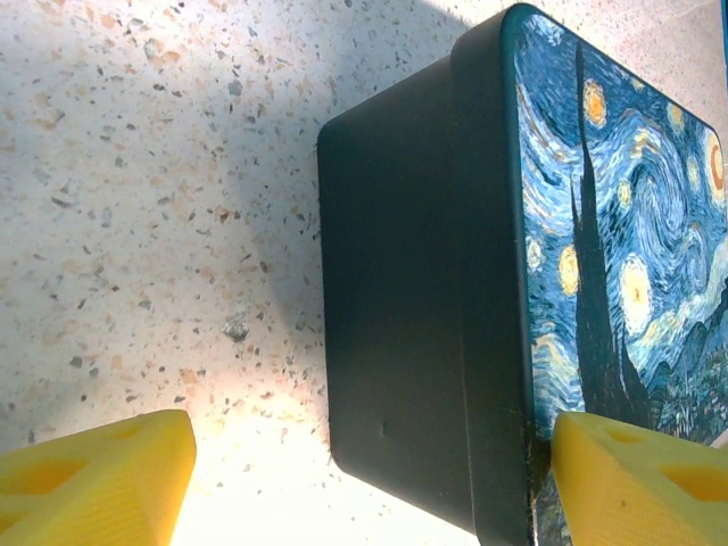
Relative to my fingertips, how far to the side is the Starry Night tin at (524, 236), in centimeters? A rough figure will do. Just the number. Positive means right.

3

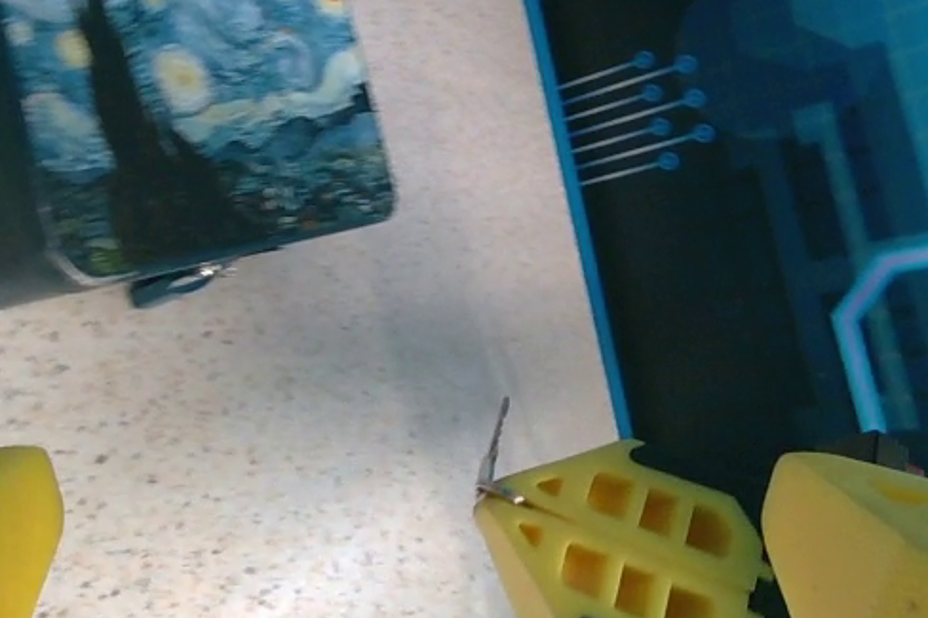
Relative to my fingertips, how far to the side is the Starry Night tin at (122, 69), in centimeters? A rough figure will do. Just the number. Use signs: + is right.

-9

